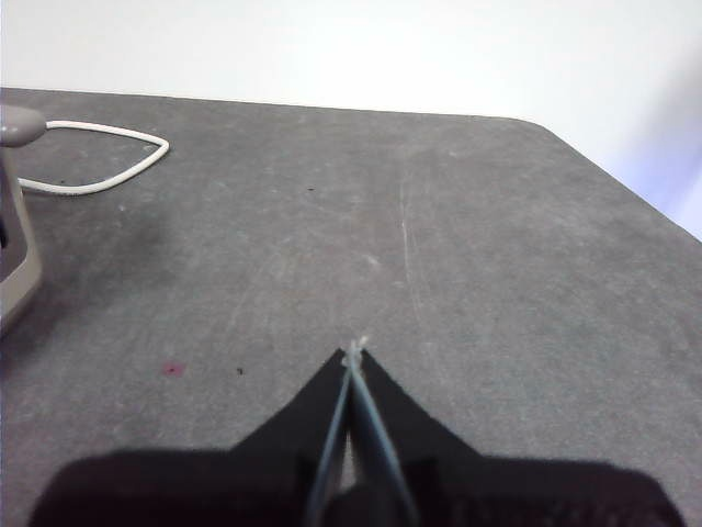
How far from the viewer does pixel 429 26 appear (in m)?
0.68

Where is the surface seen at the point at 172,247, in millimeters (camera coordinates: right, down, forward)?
(-143, -11, 379)

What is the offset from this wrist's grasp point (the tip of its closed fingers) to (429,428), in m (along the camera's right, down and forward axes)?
(0.013, 0.004, -0.045)

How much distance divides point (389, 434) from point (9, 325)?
271 mm

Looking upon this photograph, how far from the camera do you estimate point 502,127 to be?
2.438ft

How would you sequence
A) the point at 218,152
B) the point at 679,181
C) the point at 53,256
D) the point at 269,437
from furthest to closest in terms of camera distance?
the point at 679,181, the point at 218,152, the point at 53,256, the point at 269,437

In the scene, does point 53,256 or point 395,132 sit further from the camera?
point 395,132

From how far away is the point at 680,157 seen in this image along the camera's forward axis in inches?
31.41

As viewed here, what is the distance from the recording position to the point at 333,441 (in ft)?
0.30

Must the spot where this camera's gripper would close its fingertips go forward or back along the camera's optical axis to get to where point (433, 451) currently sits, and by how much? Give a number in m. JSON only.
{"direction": "back", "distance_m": 0.053}

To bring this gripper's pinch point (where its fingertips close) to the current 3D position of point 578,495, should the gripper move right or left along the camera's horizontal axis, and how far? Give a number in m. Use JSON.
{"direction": "right", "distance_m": 0.024}

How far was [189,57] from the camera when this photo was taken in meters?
0.67

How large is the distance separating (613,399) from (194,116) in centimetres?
56.4

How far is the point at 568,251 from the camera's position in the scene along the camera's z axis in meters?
0.44

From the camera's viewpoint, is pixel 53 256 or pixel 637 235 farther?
pixel 637 235

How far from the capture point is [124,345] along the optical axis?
0.29 metres

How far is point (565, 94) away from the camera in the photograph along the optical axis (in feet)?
2.41

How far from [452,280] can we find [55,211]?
325 mm

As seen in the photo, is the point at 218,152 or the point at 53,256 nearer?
the point at 53,256

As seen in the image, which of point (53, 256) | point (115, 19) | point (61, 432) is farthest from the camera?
point (115, 19)

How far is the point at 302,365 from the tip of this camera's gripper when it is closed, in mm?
163

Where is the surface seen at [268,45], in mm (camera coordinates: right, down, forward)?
(-124, -292, 671)

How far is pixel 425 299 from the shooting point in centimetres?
35.6

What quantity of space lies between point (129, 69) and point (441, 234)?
0.51 m

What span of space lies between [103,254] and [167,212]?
0.247 feet

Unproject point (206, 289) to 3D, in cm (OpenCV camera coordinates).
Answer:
(-10.5, 1.9, 33.9)

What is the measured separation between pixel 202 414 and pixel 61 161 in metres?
0.36
